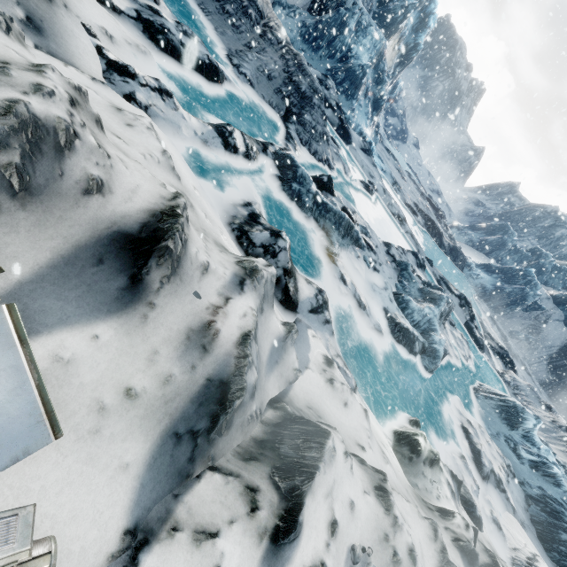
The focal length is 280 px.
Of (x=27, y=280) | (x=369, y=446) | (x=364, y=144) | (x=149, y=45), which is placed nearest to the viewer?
(x=27, y=280)

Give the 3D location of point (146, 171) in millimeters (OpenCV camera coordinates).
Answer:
(-1458, -1194, 3020)

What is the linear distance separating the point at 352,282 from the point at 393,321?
1.94 meters

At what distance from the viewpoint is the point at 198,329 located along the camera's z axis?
103 inches

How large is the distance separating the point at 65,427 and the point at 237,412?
128 cm

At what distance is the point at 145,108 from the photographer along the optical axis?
4840 millimetres

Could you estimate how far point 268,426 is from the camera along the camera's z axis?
2852mm

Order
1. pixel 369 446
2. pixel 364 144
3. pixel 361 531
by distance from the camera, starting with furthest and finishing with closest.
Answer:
pixel 364 144 > pixel 369 446 > pixel 361 531

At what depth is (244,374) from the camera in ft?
8.39

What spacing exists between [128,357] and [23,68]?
91.1 inches

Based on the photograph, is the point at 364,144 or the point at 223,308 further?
the point at 364,144

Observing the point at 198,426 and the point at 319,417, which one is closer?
the point at 198,426

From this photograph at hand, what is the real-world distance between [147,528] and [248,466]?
832 mm

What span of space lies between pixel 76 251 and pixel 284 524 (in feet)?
8.42

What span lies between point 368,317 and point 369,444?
3973 millimetres

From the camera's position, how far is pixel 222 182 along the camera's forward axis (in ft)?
19.5

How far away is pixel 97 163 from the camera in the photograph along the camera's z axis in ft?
7.97

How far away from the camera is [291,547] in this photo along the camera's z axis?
203 cm

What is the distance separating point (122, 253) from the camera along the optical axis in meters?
2.39

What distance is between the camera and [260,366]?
314 cm

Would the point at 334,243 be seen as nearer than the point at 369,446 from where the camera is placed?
No

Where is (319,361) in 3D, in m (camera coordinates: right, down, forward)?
(0.59, 1.28, 4.68)

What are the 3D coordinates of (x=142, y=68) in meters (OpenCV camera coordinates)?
(-2.79, -4.25, 5.61)
